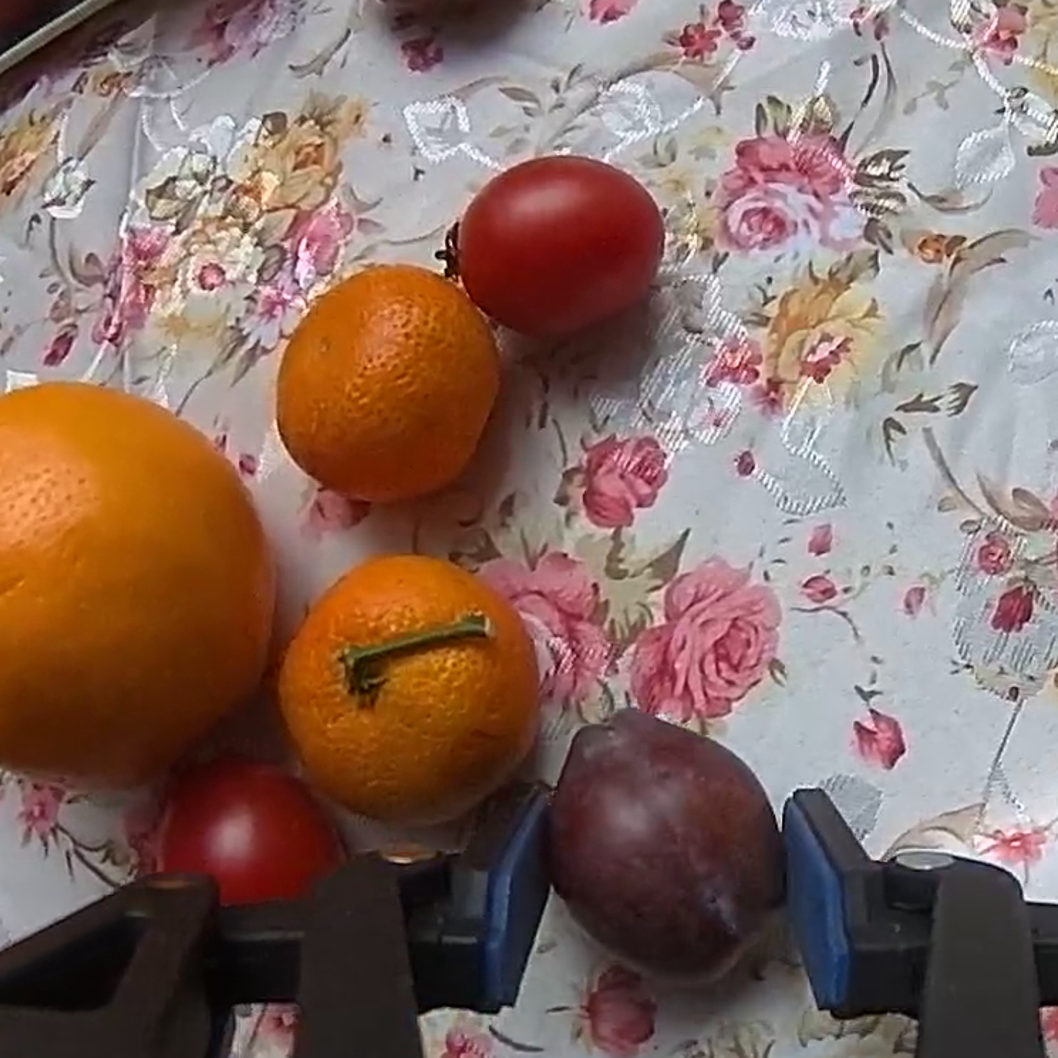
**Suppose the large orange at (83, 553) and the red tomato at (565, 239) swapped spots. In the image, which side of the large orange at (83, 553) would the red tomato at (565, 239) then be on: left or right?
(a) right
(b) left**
(b)

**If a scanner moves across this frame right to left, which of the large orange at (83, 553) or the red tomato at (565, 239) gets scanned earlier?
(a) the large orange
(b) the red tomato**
(b)

